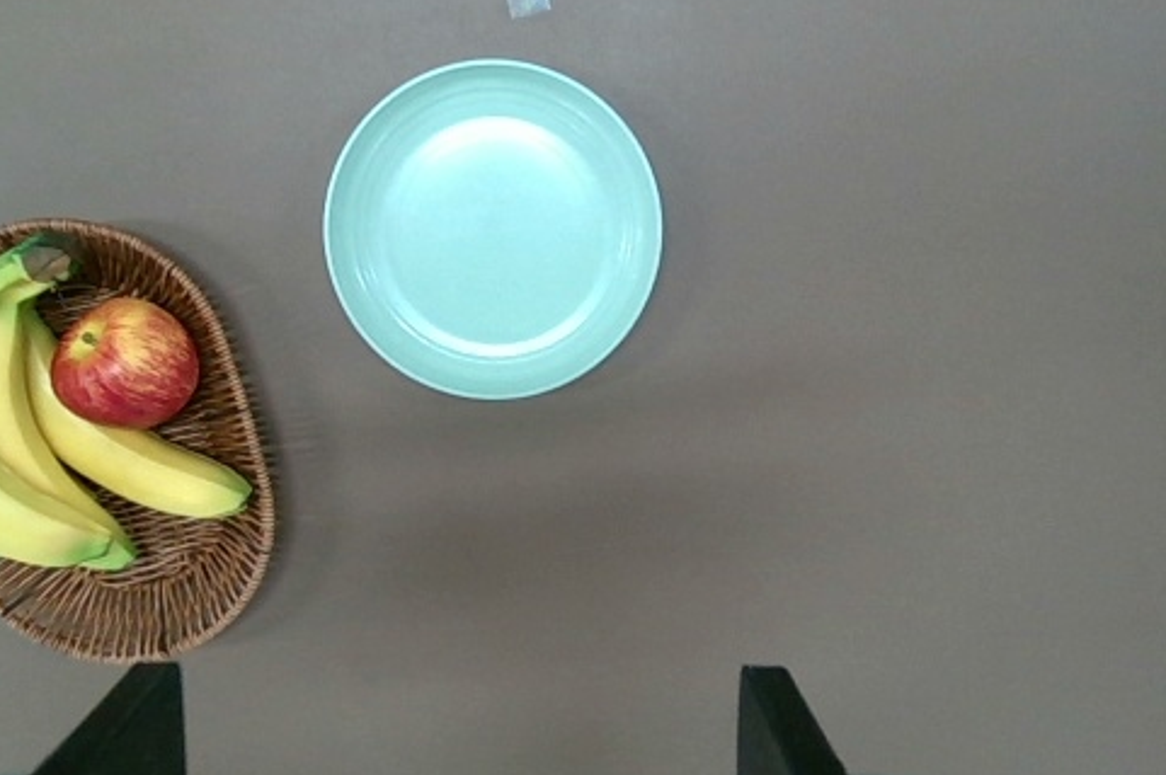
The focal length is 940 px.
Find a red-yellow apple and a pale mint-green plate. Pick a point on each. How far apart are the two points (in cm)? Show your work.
Red-yellow apple: at (124, 362), depth ≈ 51.9 cm
Pale mint-green plate: at (493, 221), depth ≈ 56.7 cm
Gap in the image plane ≈ 21.9 cm
Depth gap = 56.7 - 51.9 = 4.8 cm
Distance = √(gap in the image plane² + depth gap²) = √(21.9² + 4.8²) = 22.4 cm
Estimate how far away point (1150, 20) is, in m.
0.545
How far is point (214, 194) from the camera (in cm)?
57.3
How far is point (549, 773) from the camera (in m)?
0.628
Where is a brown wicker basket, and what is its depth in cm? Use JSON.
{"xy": [195, 575], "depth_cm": 60.5}
